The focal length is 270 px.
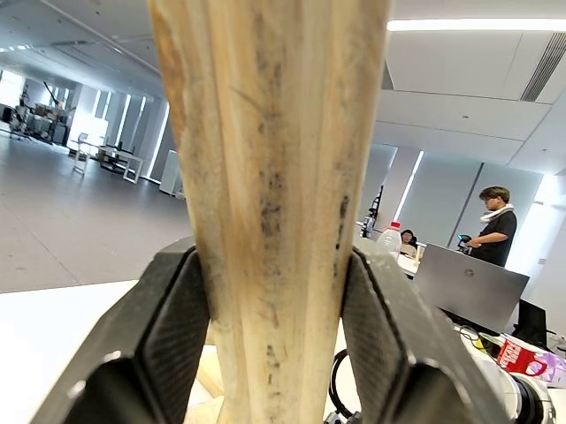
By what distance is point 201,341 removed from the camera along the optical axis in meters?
0.078

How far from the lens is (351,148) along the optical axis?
0.198 feet

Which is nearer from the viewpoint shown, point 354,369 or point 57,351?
point 354,369

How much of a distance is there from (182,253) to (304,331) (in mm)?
43

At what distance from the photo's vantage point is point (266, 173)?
0.060m

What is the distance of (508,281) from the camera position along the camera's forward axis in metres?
0.921

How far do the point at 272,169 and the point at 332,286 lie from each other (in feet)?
0.122

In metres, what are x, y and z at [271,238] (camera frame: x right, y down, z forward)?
(-0.003, 0.003, 0.066)

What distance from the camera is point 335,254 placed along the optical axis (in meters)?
0.070

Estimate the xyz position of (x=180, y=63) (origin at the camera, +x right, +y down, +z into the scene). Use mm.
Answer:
(-21, -34, 56)

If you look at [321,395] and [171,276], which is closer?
[171,276]

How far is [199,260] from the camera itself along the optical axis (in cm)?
7.7

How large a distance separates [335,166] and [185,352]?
59mm

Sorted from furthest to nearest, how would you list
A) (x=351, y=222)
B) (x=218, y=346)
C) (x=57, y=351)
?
(x=57, y=351) → (x=218, y=346) → (x=351, y=222)

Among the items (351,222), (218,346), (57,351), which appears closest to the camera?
(351,222)

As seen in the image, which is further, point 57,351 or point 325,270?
point 57,351

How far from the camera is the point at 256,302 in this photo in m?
0.076

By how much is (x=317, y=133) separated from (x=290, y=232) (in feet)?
0.078

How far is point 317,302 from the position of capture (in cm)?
7.6

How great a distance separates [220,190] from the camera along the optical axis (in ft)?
0.209

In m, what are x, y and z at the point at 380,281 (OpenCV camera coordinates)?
(0.023, 0.013, 0.064)

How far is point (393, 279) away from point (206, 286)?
0.052 metres

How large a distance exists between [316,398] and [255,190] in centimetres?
8.1
